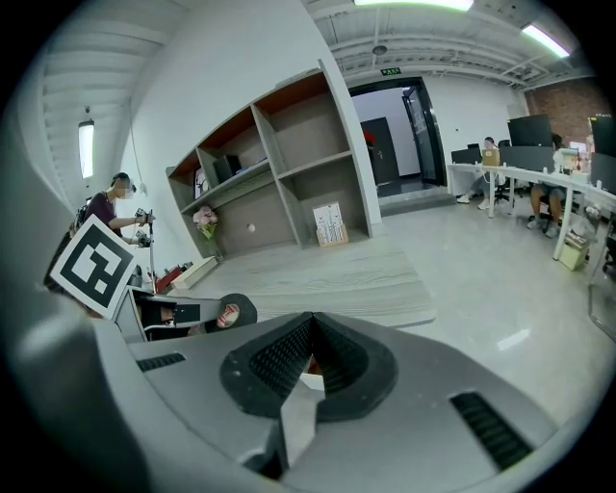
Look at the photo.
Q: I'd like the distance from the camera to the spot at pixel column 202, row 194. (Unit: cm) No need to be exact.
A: 61 cm.
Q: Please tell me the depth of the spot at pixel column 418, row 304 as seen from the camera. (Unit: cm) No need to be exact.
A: 19 cm.
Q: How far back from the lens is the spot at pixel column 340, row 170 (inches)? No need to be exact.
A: 20 in.
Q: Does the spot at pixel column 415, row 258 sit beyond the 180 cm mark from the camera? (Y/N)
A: N.
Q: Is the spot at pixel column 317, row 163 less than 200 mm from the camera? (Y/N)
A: N.
